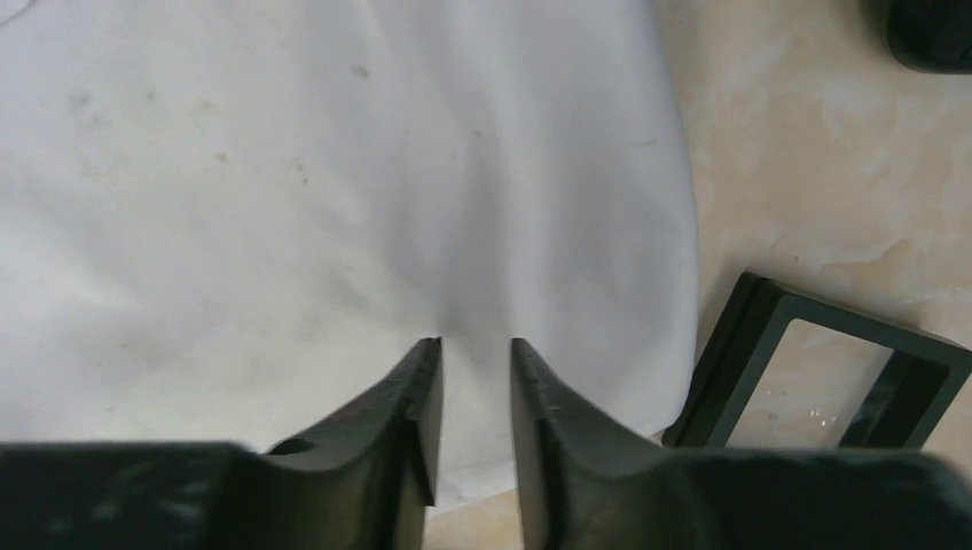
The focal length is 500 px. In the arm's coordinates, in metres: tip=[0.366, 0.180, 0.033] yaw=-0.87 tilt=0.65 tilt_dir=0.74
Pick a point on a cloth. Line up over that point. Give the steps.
Cloth: at (319, 182)
Where the gripper would land: (475, 329)
Gap right in the image ≈ -0.049 m
Gap up in the image ≈ 0.046 m
Image right, in the arm's axes = (cos(yaw), sin(yaw)) = (cos(-0.87), sin(-0.87)) = (0.645, -0.764)
Image up, in the arm's axes = (-sin(yaw), cos(yaw)) = (0.764, 0.645)
Move = gap right × image right + gap up × image up = -0.049 × (0.645, -0.764) + 0.046 × (0.764, 0.645) = (0.004, 0.067) m
Target = tip + move = (0.366, 0.180) + (0.004, 0.067) = (0.370, 0.247) m
Distance to move = √(0.004² + 0.067²) = 0.067 m
Lined up already (within 0.02 m)? 0.067 ≥ 0.02, so no
